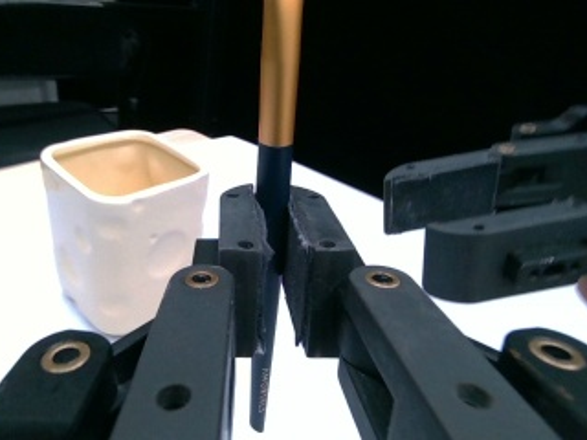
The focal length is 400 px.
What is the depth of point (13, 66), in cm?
83.1
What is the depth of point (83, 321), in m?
0.273
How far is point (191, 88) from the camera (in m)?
1.469
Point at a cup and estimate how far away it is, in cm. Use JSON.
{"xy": [123, 222], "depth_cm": 21.0}
